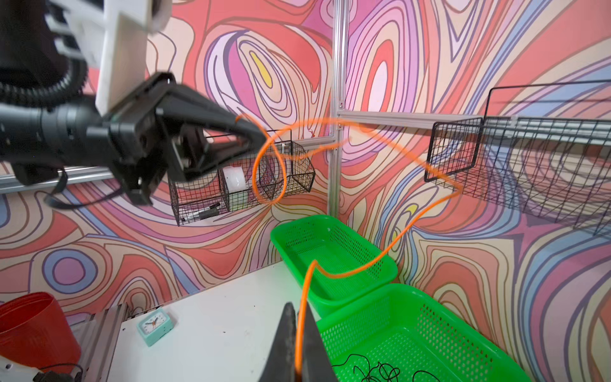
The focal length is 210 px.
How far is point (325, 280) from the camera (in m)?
0.665
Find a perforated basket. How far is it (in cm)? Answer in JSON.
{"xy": [319, 237], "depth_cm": 84.3}
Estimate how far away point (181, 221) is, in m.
0.506
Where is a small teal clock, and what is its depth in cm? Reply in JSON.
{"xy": [155, 325], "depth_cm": 52.2}
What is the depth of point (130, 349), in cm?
50.0
